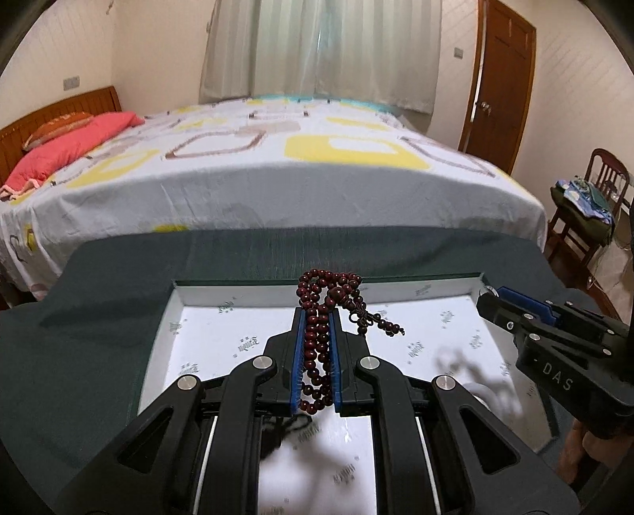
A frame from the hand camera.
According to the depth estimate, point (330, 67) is 125 cm from the camera.
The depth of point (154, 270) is 26 cm.
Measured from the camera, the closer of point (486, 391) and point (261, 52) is point (486, 391).
